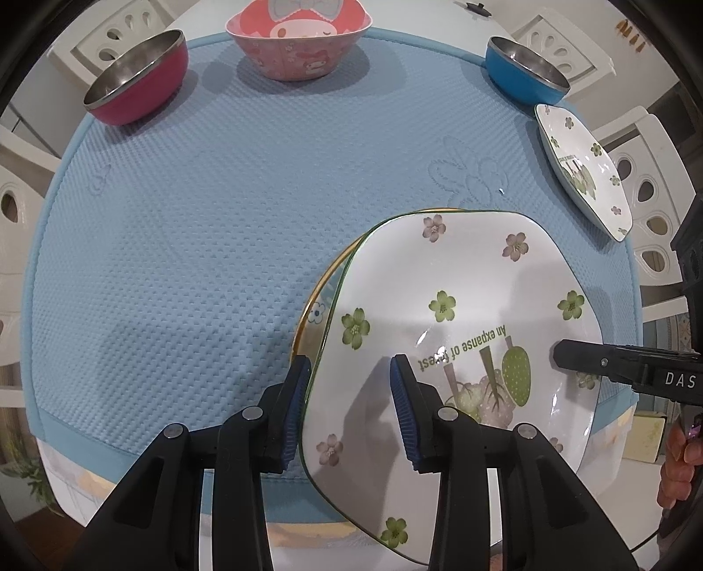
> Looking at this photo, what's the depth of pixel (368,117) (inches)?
7.5
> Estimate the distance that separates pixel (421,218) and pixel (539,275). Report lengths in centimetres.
10.1
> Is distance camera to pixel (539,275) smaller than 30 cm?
Yes
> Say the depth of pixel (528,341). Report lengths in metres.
0.156
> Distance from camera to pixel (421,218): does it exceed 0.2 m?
No
